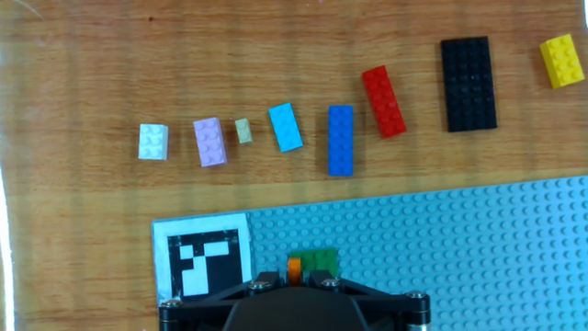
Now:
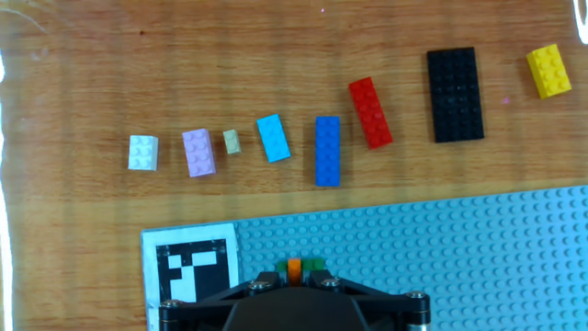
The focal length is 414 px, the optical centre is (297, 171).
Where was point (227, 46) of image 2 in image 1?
[238, 33]
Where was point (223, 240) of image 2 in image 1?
[235, 230]
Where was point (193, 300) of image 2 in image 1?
[205, 290]
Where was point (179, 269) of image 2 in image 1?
[191, 260]
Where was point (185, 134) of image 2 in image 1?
[196, 123]
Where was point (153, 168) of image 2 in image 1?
[164, 158]
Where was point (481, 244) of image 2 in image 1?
[493, 233]
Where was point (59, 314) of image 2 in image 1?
[68, 306]
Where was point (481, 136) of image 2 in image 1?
[494, 126]
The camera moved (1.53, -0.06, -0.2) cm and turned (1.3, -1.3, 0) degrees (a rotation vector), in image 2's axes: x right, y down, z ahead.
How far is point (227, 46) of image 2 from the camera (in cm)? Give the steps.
Match in image 1: (238, 33)
Lens distortion: small
Corrected for the turn = (238, 33) rotated by (-1.3, 1.3, 0) degrees = (248, 44)
Parallax in x = 248 - 227 = 21 px
Pixels from centre = 248 - 297 = -49 px
Depth = (focal length · move right - pixels from centre · move ahead) / parallax = (414 · 1.53 - (-49) · (-0.2)) / 21 = (633.42 - 9.8) / 21 = 623.62 / 21 = 29.7 cm
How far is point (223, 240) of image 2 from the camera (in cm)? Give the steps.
Match in image 1: (235, 230)
Lens distortion: small
Corrected for the turn = (235, 230) rotated by (-1.3, 1.3, 0) degrees = (244, 239)
Parallax in x = 244 - 223 = 21 px
Pixels from centre = 244 - 297 = -53 px
Depth = (focal length · move right - pixels from centre · move ahead) / parallax = (414 · 1.53 - (-53) · (-0.2)) / 21 = (633.42 - 10.6) / 21 = 622.82 / 21 = 29.7 cm
